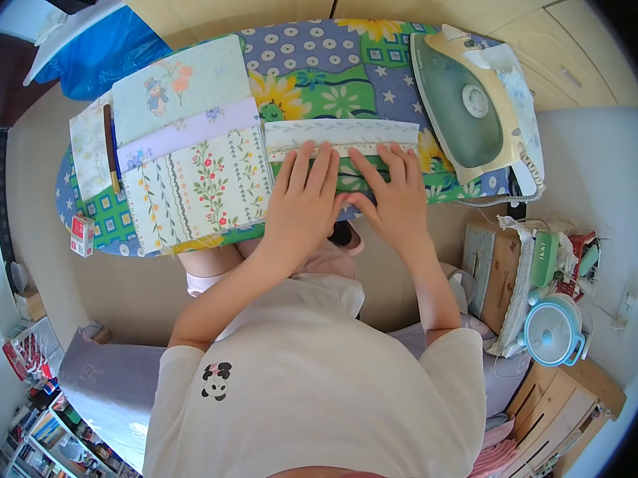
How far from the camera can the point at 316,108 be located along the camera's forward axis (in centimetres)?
28.1

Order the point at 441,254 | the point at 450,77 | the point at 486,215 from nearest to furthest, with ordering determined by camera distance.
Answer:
the point at 450,77 < the point at 486,215 < the point at 441,254

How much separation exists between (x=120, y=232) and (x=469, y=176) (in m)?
0.49

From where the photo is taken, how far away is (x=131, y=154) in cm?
24.7

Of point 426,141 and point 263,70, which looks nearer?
point 263,70

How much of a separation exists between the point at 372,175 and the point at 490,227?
2.272 ft

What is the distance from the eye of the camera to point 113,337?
0.82 metres

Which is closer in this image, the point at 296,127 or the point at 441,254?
the point at 296,127

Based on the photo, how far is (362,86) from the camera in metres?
0.28

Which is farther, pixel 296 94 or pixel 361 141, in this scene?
pixel 361 141

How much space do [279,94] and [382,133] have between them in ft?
0.47

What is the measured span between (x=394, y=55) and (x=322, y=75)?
0.391ft

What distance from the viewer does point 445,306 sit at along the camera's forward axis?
0.35 meters

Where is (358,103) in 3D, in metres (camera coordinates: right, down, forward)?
(0.056, -0.177, 0.285)

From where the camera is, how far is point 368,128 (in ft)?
0.96

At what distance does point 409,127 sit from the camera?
0.955 ft

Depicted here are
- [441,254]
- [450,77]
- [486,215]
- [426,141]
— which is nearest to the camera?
[450,77]

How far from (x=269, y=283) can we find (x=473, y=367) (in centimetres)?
27.9

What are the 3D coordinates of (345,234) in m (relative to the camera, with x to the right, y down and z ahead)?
(0.076, -0.012, 0.704)

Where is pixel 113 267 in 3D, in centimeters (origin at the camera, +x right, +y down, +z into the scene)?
(-82.0, 11.1, 72.2)

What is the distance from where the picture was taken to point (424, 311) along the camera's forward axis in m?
0.37

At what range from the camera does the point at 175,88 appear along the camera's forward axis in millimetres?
240

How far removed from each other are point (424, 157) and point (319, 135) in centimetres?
14.9
